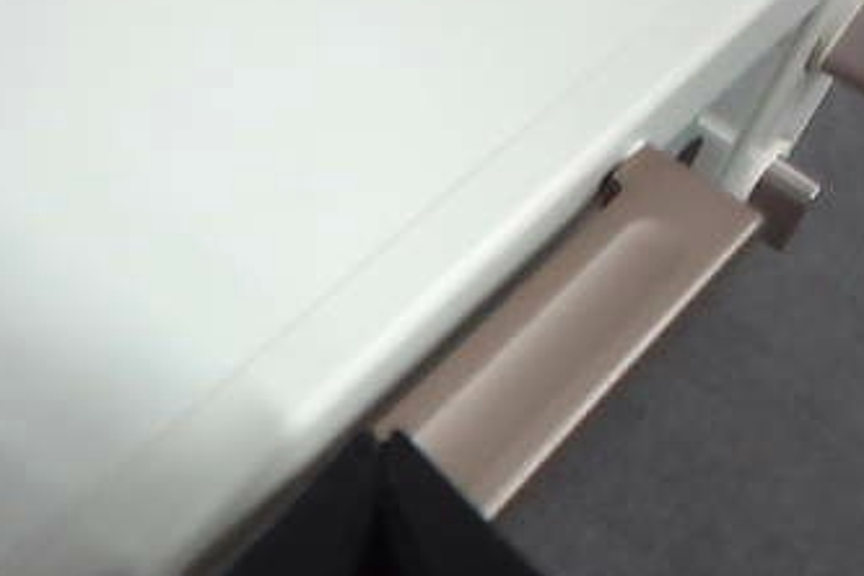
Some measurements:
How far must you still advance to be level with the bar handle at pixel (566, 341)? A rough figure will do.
Still 7 cm.

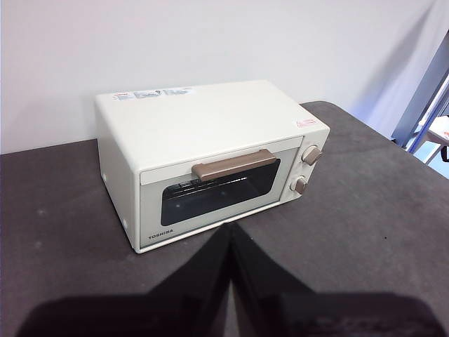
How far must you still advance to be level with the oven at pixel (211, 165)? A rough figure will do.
Still 33 cm.

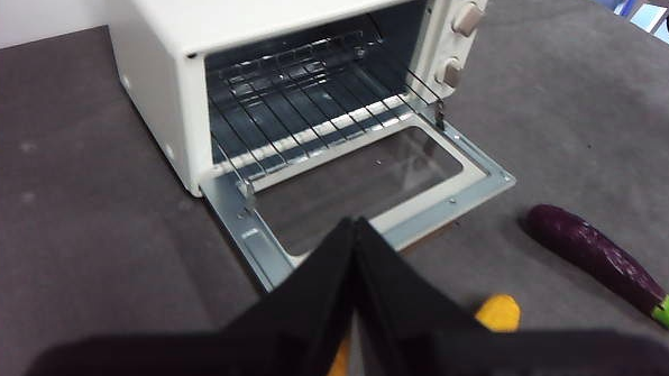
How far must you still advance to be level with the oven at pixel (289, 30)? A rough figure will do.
Still 33 cm.

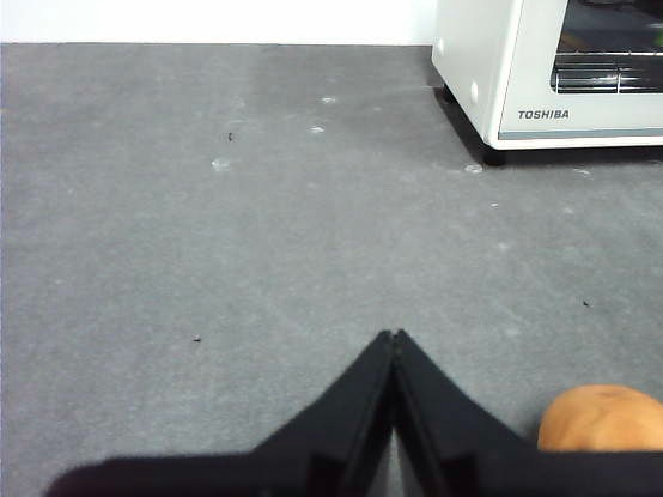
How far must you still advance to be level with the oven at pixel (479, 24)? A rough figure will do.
Still 36 cm.

